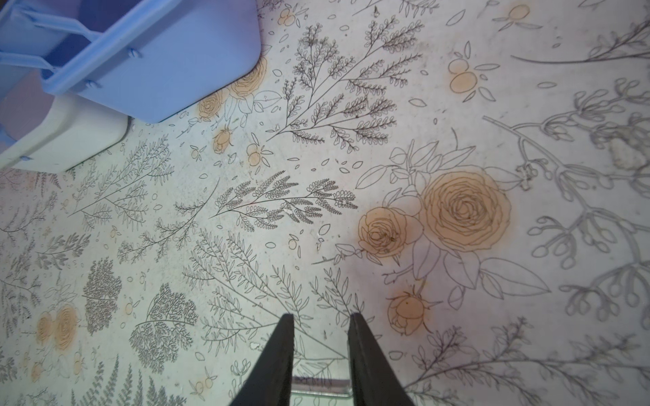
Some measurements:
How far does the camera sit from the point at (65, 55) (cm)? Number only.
15.6
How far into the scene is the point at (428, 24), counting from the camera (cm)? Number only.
13.8
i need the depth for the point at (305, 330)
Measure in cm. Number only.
13.4
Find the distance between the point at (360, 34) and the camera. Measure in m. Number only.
0.155
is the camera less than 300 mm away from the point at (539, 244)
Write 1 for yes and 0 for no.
1
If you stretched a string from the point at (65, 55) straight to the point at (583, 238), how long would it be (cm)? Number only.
31.2
